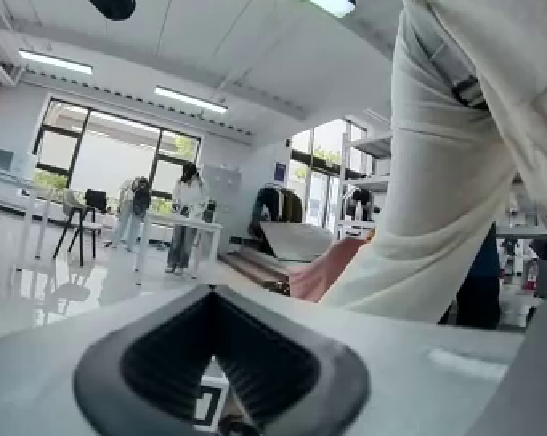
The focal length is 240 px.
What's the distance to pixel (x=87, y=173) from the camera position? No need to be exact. 390 cm
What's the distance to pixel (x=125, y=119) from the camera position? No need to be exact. 413 cm
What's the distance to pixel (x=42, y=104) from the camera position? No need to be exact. 295 cm
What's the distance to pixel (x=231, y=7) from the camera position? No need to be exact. 180 cm
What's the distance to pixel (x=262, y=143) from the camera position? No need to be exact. 538 cm
